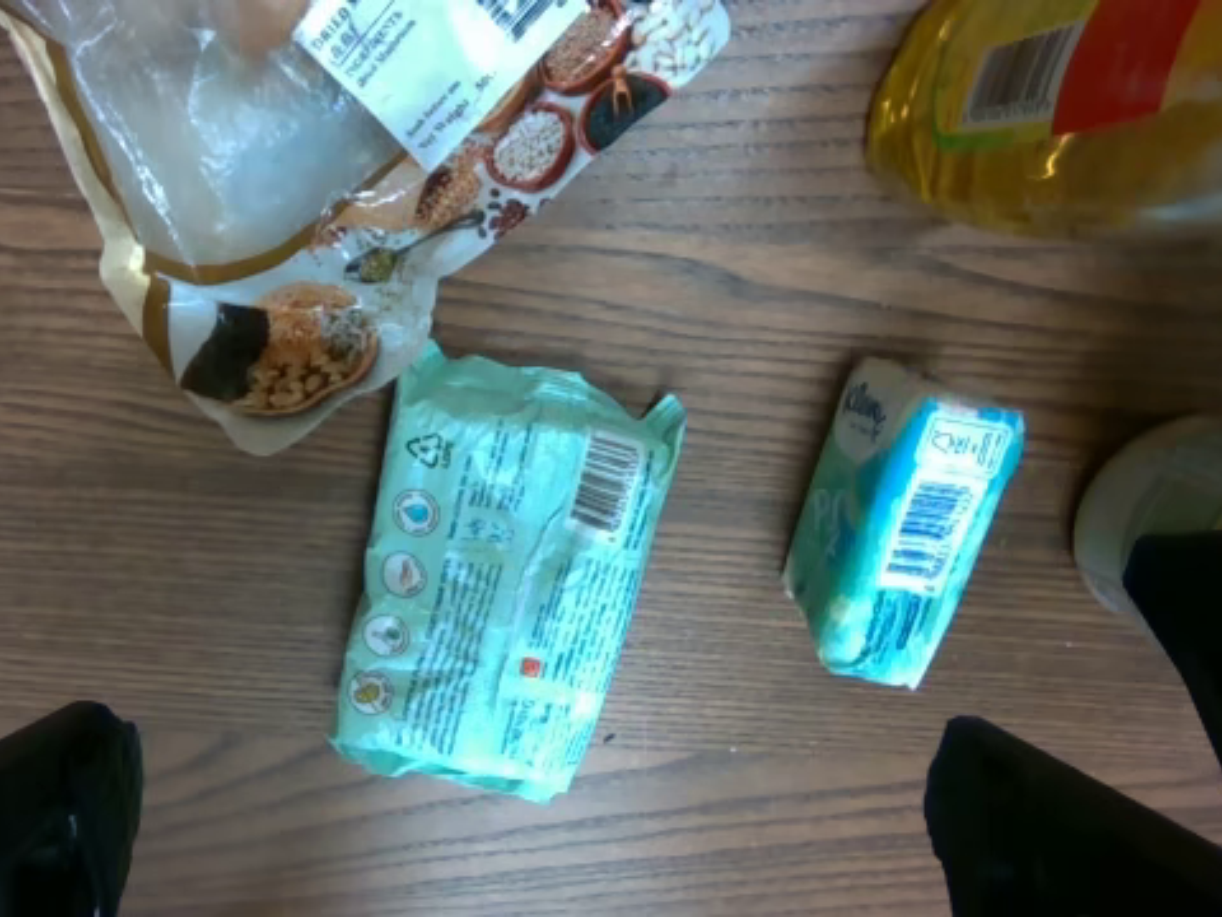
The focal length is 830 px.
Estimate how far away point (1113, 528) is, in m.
0.229
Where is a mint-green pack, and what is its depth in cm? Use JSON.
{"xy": [507, 599], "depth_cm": 22.9}
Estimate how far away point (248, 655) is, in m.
0.258
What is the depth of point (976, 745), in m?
0.087
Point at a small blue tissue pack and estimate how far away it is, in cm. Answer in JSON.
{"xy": [905, 520], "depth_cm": 19.5}
